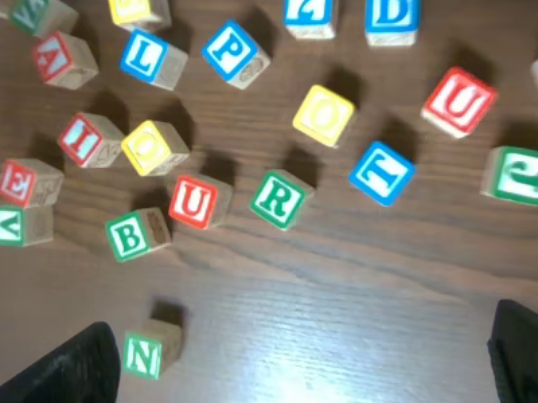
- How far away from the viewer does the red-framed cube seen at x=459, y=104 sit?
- Measured from the camera, the red-framed cube seen at x=459, y=104 is 25.3 centimeters away.
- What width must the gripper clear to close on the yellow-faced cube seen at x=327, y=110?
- To fit around the yellow-faced cube seen at x=327, y=110, the fingers should spread 3.1 centimeters.
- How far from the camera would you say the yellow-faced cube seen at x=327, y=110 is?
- The depth of the yellow-faced cube seen at x=327, y=110 is 27.1 centimeters.
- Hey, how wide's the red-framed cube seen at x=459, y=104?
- Measured across, the red-framed cube seen at x=459, y=104 comes to 3.2 centimeters.
